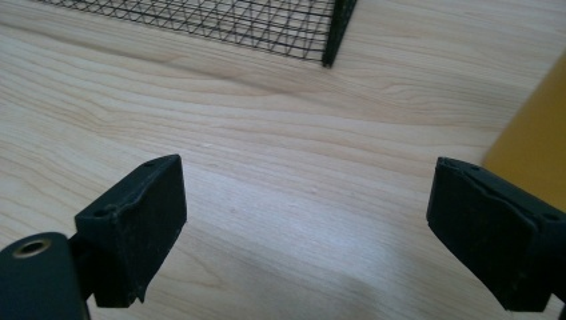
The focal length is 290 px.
[request] What's the depth to pixel x=501, y=148? Answer in inches. No need to be exact.
[reply] It's 6 inches away.
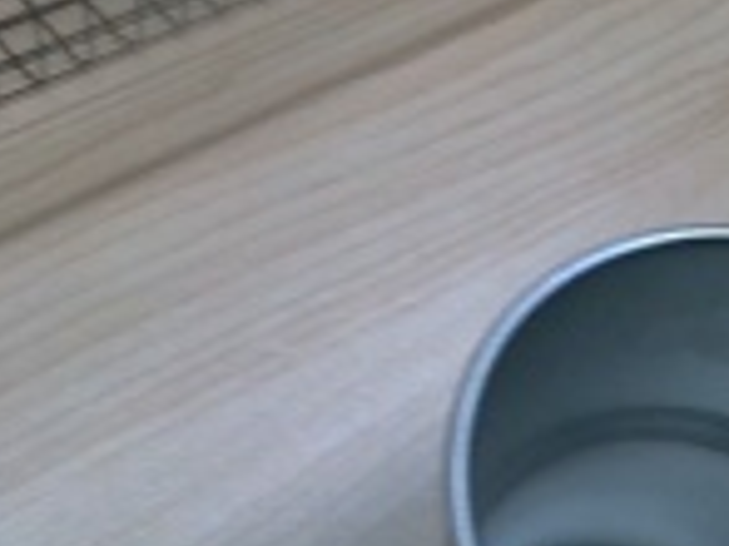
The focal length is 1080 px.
[request] What's the depth to pixel x=721, y=17? Answer in inches. No need to be exact.
[reply] It's 12 inches away.
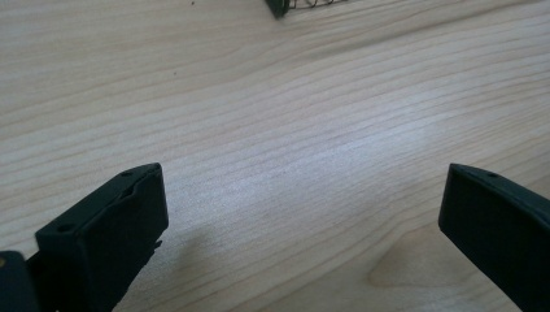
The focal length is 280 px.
[request] What's the depth to pixel x=304, y=42? Answer in inches. No need to be exact.
[reply] It's 6 inches away.
